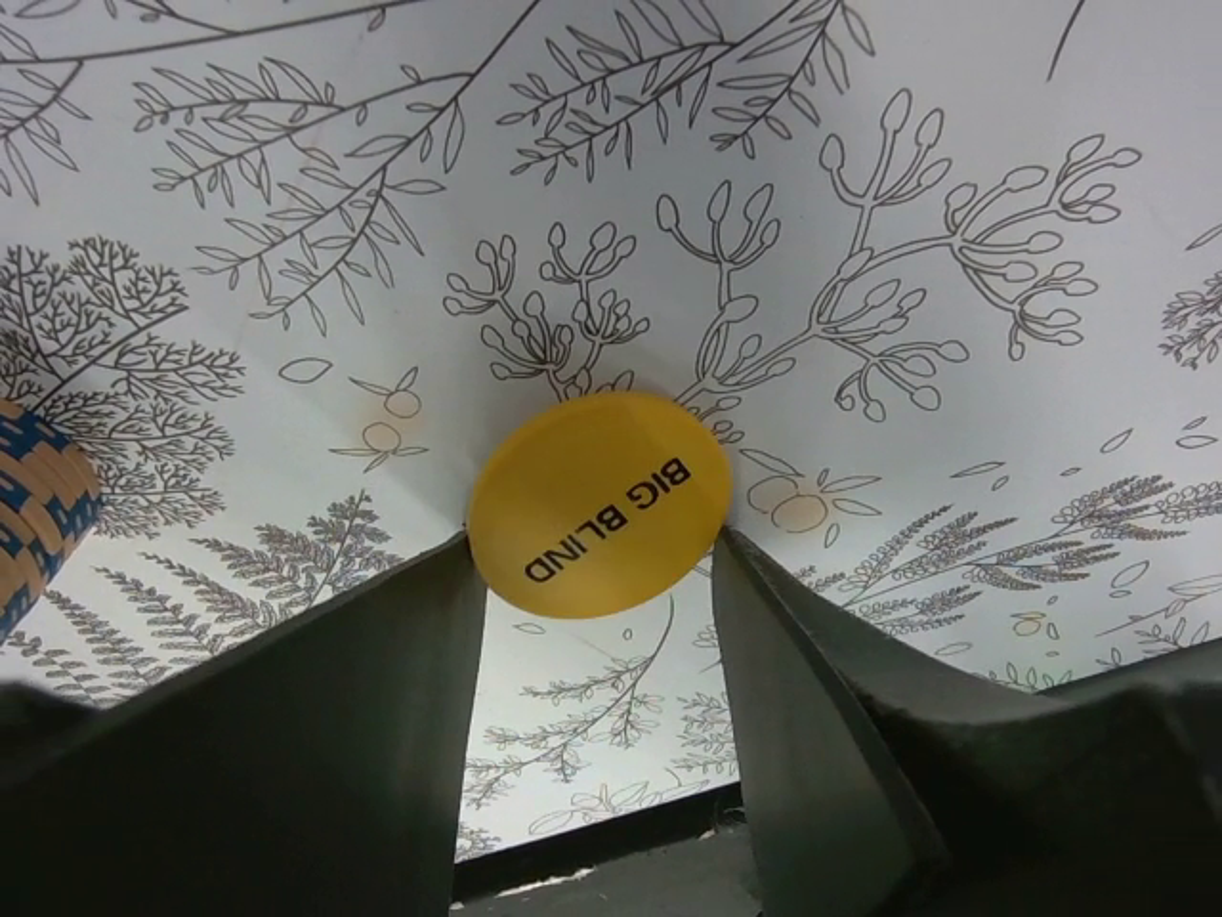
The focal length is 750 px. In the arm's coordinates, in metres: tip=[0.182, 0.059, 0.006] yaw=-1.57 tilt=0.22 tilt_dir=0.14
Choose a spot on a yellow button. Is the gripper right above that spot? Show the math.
Yellow button: at (600, 501)
Going straight down, the gripper lands at: (597, 549)
Gap right in the picture ≈ 0.001 m
Gap up in the picture ≈ 0.017 m
Picture right, in the arm's axes = (cos(yaw), sin(yaw)) = (cos(-1.57), sin(-1.57)) = (0.001, -1.000)
Picture up, in the arm's axes = (-sin(yaw), cos(yaw)) = (1.000, 0.001)
Move = gap right × picture right + gap up × picture up = 0.001 × (0.001, -1.000) + 0.017 × (1.000, 0.001) = (0.017, -0.001) m
Goal = tip + move = (0.182, 0.059) + (0.017, -0.001) = (0.199, 0.058) m
Length of the move = √(0.017² + (-0.001)²) = 0.017 m
Lined up (within 0.02 m)? 0.017 < 0.02, so yes
